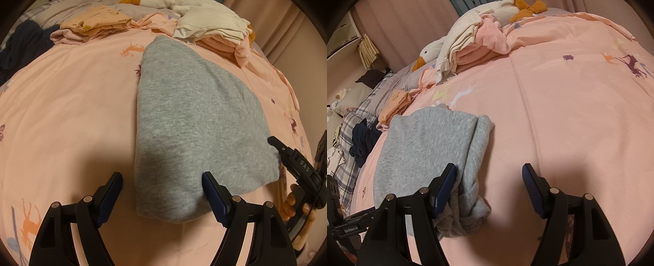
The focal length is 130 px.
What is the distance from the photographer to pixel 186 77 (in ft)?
0.43

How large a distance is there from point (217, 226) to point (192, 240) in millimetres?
35

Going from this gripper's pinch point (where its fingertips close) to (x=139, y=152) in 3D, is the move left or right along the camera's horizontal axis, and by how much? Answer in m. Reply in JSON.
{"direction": "left", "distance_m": 0.019}

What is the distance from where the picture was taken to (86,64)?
0.17m

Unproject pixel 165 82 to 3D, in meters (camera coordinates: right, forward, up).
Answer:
(0.003, 0.124, 0.061)

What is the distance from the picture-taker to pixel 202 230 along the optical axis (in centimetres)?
11.1

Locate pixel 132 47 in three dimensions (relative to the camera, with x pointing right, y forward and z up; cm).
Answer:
(-7.3, 23.1, 21.9)

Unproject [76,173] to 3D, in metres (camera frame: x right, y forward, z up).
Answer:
(-0.091, 0.106, -0.034)

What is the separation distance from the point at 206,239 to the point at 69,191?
160mm

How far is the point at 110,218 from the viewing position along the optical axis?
97 mm

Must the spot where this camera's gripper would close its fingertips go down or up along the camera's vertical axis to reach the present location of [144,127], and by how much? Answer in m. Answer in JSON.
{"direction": "up", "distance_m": 0.046}

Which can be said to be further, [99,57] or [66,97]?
[99,57]

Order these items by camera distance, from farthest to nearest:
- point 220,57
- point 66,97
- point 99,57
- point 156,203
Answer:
1. point 220,57
2. point 99,57
3. point 66,97
4. point 156,203

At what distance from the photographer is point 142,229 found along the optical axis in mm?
100

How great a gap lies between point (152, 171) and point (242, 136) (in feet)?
0.43

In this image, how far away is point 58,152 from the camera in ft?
0.35

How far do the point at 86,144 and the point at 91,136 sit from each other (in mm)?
11

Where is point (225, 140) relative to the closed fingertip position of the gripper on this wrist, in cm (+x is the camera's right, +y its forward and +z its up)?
(7.4, 0.7, 3.5)

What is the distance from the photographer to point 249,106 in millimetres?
173

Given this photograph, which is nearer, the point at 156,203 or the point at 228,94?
the point at 156,203

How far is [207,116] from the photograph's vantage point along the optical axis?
13.0 centimetres

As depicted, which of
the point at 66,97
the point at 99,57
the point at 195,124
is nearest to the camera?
the point at 195,124

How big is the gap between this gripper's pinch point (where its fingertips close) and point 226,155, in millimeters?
74

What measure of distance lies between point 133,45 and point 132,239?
362 millimetres

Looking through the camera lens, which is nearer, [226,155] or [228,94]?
[226,155]

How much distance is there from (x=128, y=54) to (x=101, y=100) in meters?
0.14

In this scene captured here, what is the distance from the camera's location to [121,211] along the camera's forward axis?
0.10 meters
